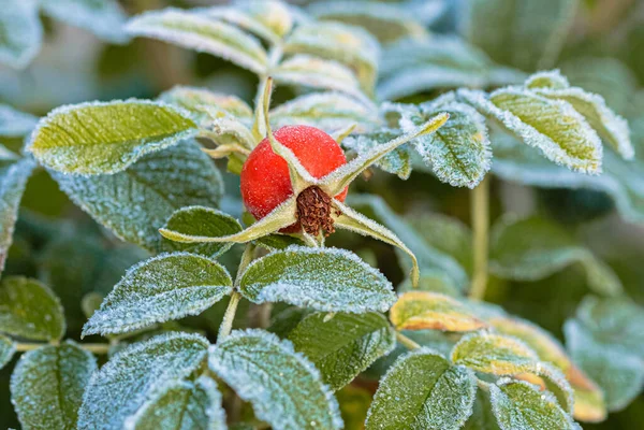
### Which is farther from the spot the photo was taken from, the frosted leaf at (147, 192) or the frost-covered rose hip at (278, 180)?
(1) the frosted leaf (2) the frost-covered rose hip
(1)

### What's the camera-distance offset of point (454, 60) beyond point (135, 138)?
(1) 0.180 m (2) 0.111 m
(2)

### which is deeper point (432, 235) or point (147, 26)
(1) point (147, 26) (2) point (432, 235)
(2)

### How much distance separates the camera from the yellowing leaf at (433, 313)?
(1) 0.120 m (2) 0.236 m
(2)

